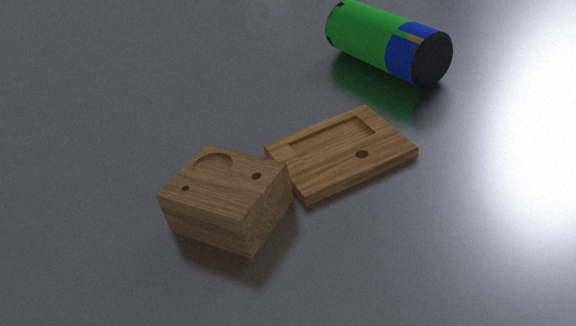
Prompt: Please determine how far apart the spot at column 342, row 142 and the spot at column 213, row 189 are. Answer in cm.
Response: 12.6 cm.

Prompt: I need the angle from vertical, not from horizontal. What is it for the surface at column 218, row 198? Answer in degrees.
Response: 90 deg.

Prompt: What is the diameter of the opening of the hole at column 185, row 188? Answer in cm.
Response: 0.6 cm.

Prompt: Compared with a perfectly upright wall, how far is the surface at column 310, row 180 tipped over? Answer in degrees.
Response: 90 deg.

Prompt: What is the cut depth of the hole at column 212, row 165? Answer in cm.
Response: 0.3 cm.

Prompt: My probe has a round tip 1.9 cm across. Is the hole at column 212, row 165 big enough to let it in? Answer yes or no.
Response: Yes.

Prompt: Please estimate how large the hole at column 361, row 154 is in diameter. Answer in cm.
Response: 1.1 cm.

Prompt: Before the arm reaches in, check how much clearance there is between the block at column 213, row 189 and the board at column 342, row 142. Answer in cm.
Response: 0.4 cm.

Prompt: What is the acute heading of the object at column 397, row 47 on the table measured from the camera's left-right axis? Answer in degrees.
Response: 55 deg.

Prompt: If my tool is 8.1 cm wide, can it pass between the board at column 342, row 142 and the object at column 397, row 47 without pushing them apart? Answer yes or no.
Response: No.

